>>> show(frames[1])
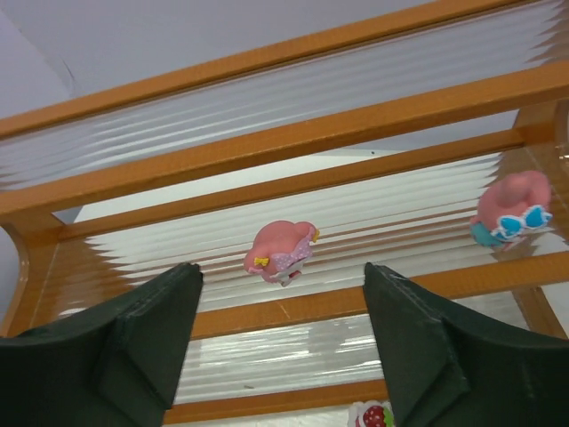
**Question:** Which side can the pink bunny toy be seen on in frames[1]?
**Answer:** right

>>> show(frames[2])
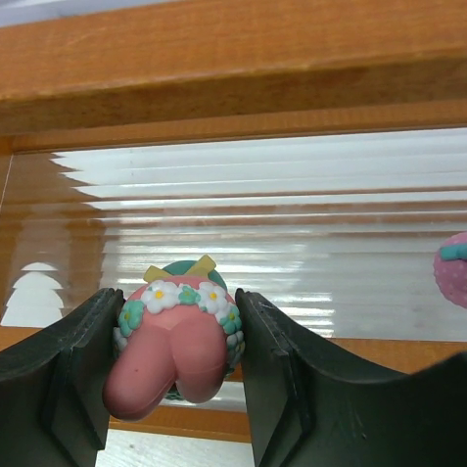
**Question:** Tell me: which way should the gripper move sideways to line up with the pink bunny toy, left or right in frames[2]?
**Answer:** right

